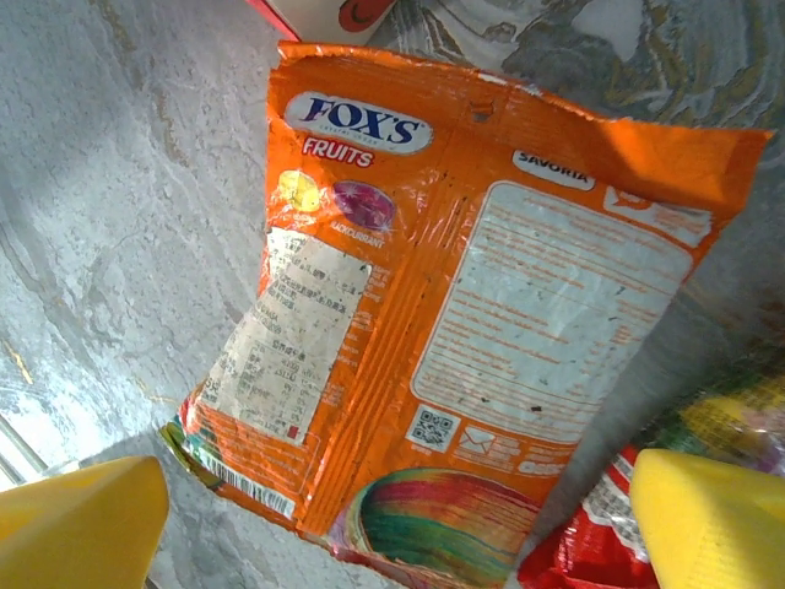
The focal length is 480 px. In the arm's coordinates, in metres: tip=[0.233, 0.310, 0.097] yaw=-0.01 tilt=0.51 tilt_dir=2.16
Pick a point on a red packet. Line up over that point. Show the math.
Red packet: at (577, 558)
Where the gripper would land: (440, 422)
Offset right in the image ≈ 0.035 m
Offset up in the image ≈ -0.045 m
Image right, in the arm's axes = (cos(yaw), sin(yaw)) = (cos(-0.01), sin(-0.01)) = (1.000, -0.010)
Image up, in the arm's axes = (-sin(yaw), cos(yaw)) = (0.010, 1.000)
Move = offset right * image right + offset up * image up = 0.035 * (1.000, -0.010) + (-0.045) * (0.010, 1.000) = (0.035, -0.045) m
New position = tip + move = (0.233, 0.310) + (0.035, -0.045) = (0.268, 0.265) m
Length of the move = sqrt(0.035^2 + (-0.045)^2) = 0.057 m
Lined up before the move (within 0.02 m)? 0.057 >= 0.02, so no
